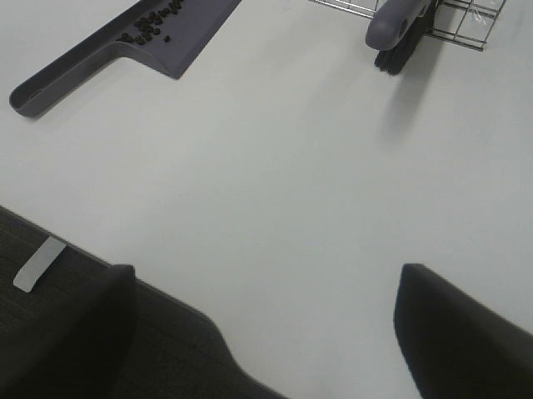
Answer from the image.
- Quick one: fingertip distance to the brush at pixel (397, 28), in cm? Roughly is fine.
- I'd put it at 30 centimetres.
